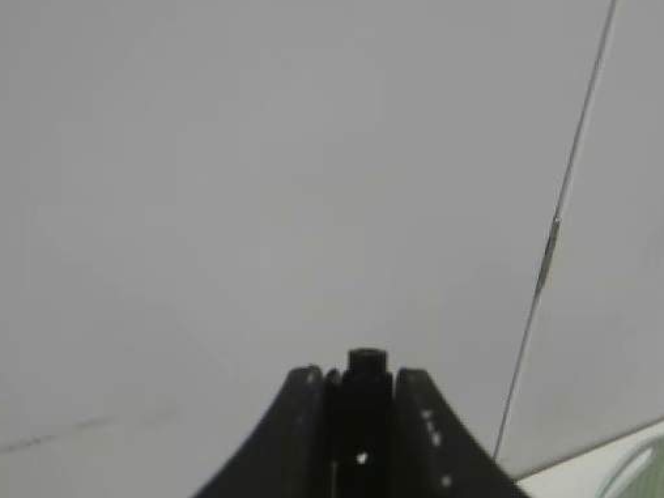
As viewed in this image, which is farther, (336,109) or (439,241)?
(439,241)

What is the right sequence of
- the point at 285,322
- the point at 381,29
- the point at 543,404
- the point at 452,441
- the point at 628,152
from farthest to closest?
the point at 543,404 → the point at 628,152 → the point at 285,322 → the point at 381,29 → the point at 452,441

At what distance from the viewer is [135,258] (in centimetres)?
24.5

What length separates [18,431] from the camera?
0.855ft

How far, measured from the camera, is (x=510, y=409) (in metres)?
0.420

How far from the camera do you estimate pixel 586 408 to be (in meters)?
0.459

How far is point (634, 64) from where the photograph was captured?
0.308 metres

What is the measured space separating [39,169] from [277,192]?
0.086 metres

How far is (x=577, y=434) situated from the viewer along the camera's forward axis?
471mm

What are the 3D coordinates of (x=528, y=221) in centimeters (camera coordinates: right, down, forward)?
(10.2, -1.4, 33.2)

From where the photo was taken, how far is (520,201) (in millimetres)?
323

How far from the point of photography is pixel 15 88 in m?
0.201

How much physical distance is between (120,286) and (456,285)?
0.168 meters

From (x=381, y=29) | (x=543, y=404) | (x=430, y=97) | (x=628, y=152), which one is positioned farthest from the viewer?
(x=543, y=404)

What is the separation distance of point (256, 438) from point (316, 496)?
14 millimetres

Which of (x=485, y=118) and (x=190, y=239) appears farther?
(x=485, y=118)

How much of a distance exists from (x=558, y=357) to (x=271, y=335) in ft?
0.694

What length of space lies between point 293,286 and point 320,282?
14 millimetres

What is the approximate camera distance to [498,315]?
362 millimetres

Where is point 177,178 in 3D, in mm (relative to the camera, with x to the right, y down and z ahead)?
(-57, -26, 237)

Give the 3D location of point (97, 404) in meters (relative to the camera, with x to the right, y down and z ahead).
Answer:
(-0.097, 0.065, 0.271)

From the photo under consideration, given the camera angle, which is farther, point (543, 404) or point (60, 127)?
point (543, 404)

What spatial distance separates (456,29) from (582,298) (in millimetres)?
204
